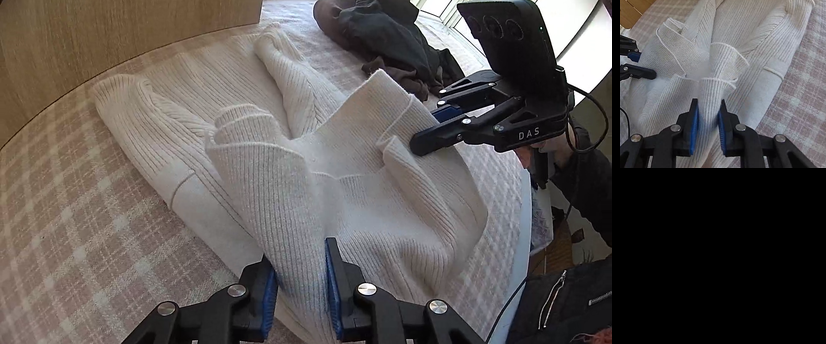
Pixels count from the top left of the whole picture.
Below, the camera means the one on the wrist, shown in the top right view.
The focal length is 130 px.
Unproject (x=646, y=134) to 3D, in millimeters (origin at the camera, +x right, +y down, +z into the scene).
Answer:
(-91, 65, 134)

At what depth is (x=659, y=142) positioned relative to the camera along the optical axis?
0.209ft

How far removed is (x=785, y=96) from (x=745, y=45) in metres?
0.10

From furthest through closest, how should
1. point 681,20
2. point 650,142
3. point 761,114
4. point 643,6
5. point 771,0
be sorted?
point 643,6, point 681,20, point 771,0, point 761,114, point 650,142

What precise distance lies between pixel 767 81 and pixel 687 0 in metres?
0.33

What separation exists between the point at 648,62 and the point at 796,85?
0.23 m

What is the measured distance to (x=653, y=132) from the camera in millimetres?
134

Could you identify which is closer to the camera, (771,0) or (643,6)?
(771,0)

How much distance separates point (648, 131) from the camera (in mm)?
134

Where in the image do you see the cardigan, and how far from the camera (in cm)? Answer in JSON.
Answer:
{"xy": [752, 36], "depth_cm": 18.6}

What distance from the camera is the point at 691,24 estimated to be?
237 mm

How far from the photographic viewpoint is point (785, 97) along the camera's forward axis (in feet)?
0.60

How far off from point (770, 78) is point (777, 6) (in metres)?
0.13

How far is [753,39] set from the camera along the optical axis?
7.26 inches

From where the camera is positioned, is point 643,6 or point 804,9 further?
point 643,6

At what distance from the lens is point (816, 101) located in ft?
0.54

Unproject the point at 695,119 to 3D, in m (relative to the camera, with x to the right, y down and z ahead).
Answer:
(-0.020, 0.027, 0.094)

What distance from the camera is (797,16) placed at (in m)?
0.17
